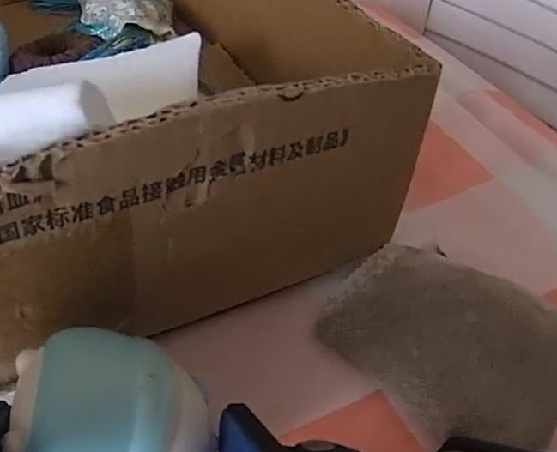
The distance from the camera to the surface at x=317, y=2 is 0.217 m.
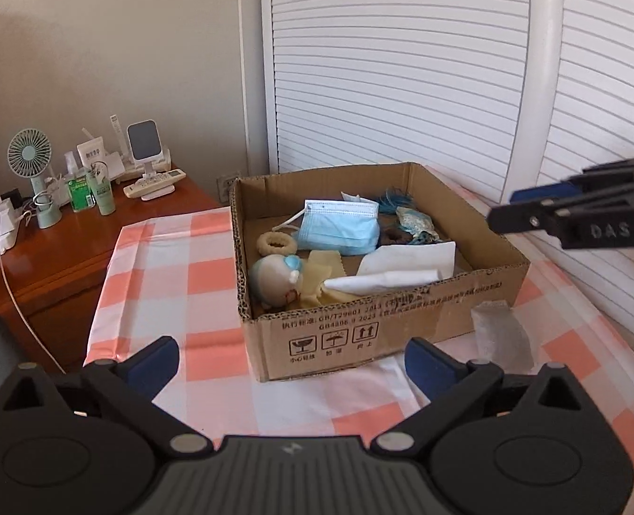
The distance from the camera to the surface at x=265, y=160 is 1.105 m.
